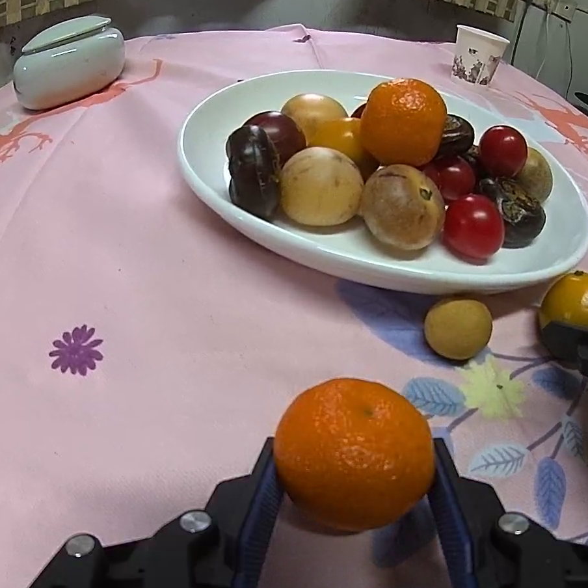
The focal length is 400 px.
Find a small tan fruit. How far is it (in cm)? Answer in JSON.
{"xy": [456, 327], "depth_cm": 14.9}
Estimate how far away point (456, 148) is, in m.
0.196
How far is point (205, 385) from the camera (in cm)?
13.8
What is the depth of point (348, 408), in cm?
10.0
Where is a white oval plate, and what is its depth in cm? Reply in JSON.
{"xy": [353, 265], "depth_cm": 14.1}
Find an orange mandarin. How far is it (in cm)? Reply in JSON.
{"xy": [353, 452], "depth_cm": 9.4}
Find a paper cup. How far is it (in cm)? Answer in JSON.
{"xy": [477, 54], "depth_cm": 39.3}
